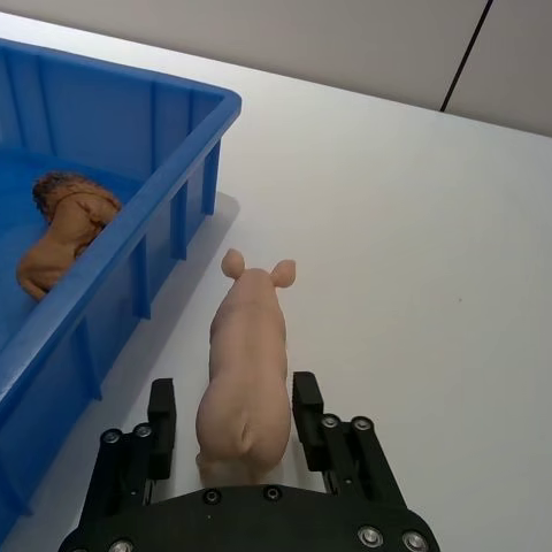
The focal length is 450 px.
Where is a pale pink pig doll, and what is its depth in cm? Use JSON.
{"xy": [246, 346], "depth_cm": 15.3}
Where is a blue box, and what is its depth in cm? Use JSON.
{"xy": [144, 84], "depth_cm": 25.8}
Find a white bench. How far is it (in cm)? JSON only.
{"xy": [407, 230], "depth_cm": 30.7}
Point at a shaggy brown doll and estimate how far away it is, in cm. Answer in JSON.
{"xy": [63, 236], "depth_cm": 21.2}
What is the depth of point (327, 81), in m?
0.48
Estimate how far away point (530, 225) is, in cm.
32.6
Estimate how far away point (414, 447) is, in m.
0.19
